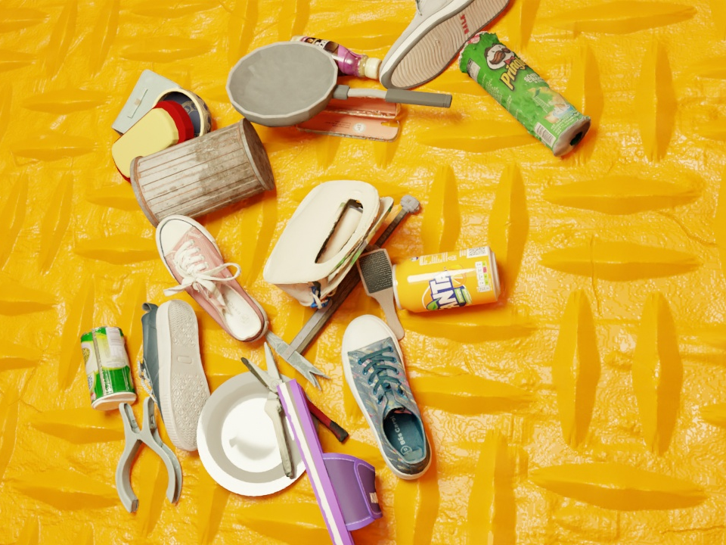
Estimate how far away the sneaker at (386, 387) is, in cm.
94.4
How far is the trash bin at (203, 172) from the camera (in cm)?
112.1
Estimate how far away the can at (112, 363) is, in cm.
109.3
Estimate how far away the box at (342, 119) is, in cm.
113.4
